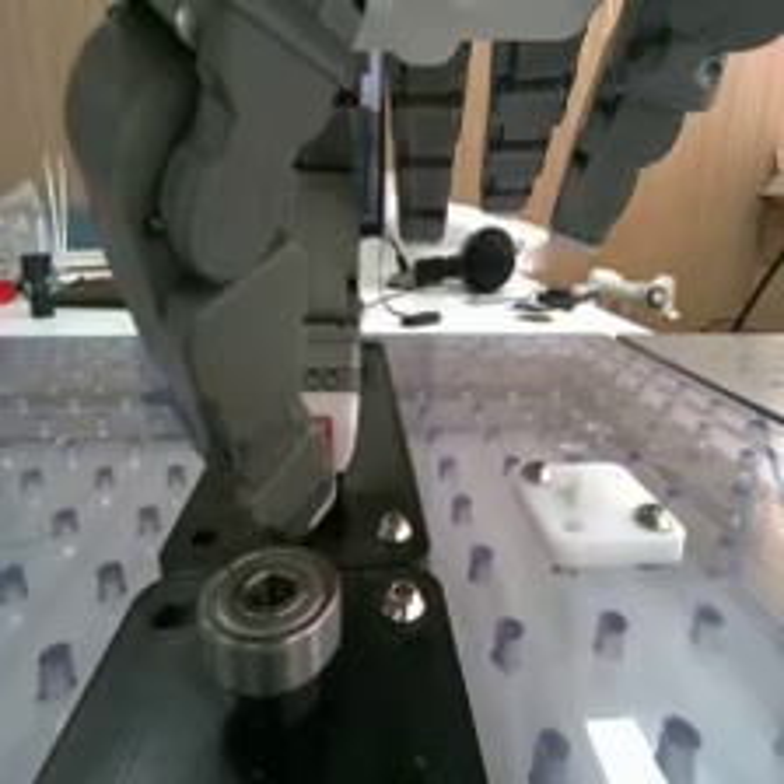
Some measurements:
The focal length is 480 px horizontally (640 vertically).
I'd like to know the width of the metal bearing at 271,617.

0.9 inches

